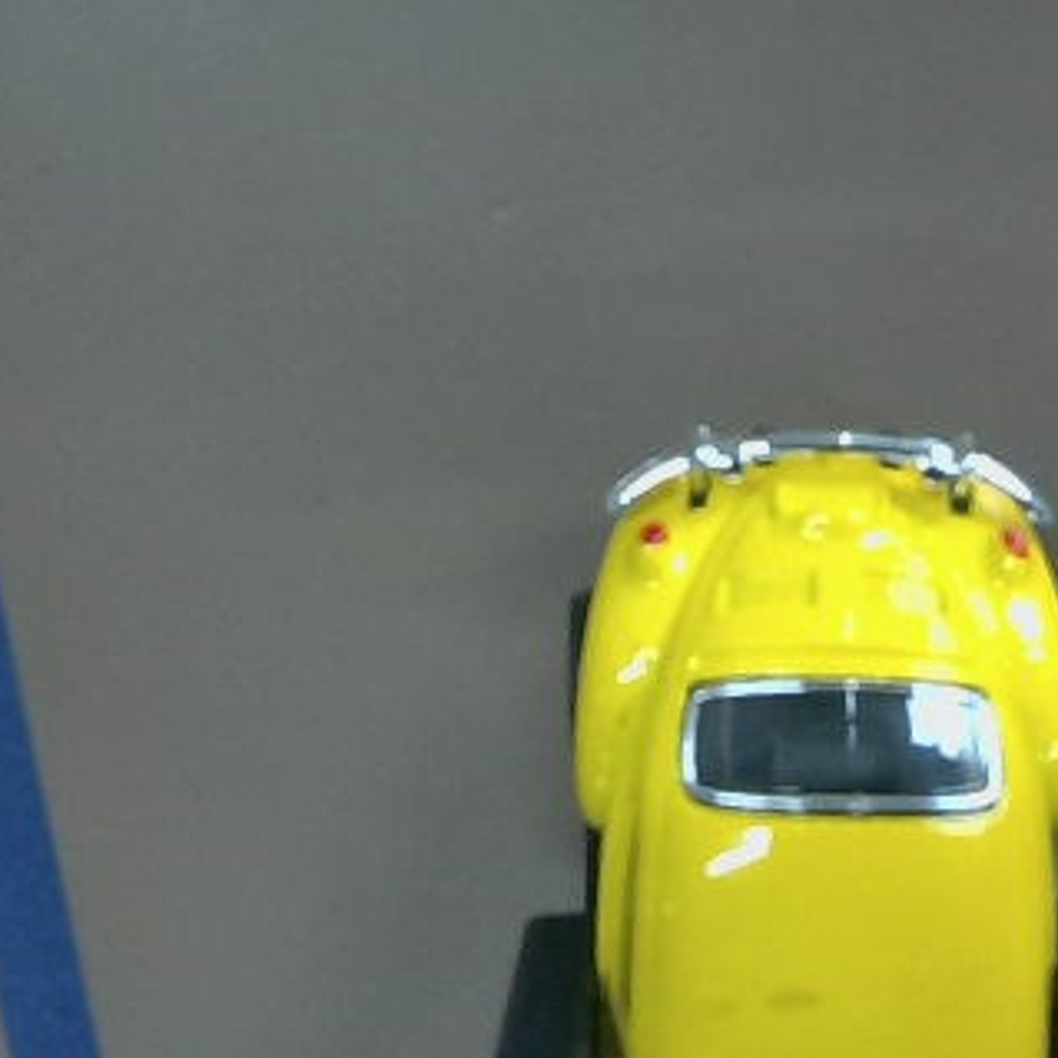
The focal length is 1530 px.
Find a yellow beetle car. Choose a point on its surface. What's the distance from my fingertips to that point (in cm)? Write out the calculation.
Where the fingertips would meet: at (816, 1011), depth: about 16.0 cm
Yellow beetle car: at (830, 724), depth: about 13.0 cm
Ahead = object depth - fingertip depth = 13.0 - 16.0 = -3.0 cm
Right of the fingertips: about -0.1 cm
Down from the fingertips: about -3.5 cm
Straight-line distance = sqrt(ahead^2 + right^2 + down^2) = sqrt((-3.0)^2 + (-0.1)^2 + (-3.5)^2) = 4.6 cm
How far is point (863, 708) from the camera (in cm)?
13.1
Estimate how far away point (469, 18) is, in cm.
15.6
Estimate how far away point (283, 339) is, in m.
0.161
